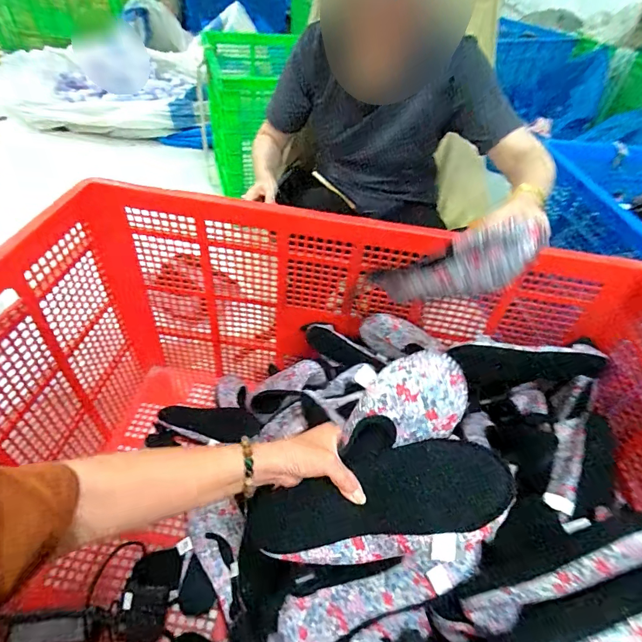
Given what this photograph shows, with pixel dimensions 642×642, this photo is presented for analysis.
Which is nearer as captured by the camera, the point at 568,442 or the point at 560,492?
the point at 560,492

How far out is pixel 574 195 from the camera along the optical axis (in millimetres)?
1022

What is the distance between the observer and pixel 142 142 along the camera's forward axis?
2078 millimetres

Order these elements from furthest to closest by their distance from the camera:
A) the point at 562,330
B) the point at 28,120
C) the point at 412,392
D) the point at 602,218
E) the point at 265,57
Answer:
the point at 28,120
the point at 265,57
the point at 602,218
the point at 562,330
the point at 412,392

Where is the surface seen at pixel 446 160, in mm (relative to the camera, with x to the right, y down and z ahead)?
(346, -441, 1109)

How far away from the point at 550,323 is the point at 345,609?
2.097ft

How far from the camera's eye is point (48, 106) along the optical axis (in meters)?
2.043

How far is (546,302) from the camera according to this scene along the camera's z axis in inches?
30.93

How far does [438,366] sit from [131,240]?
64.9 cm

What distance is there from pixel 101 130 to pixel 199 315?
171.0 cm

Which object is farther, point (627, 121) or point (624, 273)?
point (627, 121)

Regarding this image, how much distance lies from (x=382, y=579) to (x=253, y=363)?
59.2 centimetres

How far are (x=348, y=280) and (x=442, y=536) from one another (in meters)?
0.513

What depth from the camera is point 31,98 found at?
2.049 m

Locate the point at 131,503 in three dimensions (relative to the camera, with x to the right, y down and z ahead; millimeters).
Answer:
(-178, 171, 380)

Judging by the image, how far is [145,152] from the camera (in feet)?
6.916

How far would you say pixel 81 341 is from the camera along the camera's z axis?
76.3 centimetres

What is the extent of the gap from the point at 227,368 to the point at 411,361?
684 millimetres

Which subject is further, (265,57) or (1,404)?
(265,57)

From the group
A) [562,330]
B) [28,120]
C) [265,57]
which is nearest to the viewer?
[562,330]

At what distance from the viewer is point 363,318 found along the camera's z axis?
84.9 centimetres

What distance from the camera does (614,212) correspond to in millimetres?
1013

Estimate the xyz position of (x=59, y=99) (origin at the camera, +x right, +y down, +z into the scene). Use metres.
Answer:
(-1.319, -1.115, 2.033)
